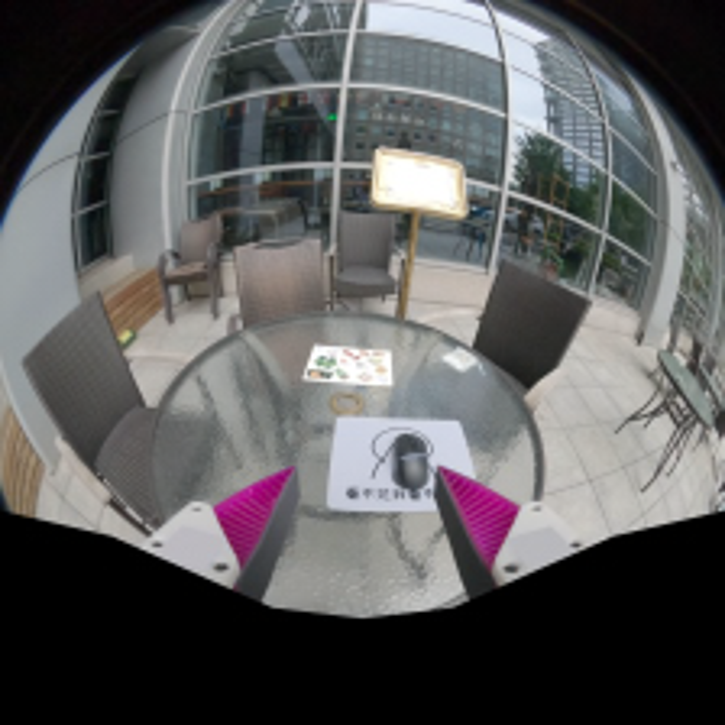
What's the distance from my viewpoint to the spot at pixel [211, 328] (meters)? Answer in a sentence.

In this image, the depth of the spot at pixel [211, 328] is roughly 2.340 meters.

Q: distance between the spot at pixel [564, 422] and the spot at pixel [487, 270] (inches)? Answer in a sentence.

The vector from the spot at pixel [564, 422] to the spot at pixel [487, 270] has a length of 78.1 inches.

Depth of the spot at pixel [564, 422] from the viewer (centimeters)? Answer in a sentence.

From the lens, the spot at pixel [564, 422] is about 159.9 centimeters away.

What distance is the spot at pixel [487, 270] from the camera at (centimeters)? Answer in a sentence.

In camera coordinates, the spot at pixel [487, 270] has a depth of 291.9 centimeters.

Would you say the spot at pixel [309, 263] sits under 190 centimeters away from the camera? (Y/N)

Y

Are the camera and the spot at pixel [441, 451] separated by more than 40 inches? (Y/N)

N

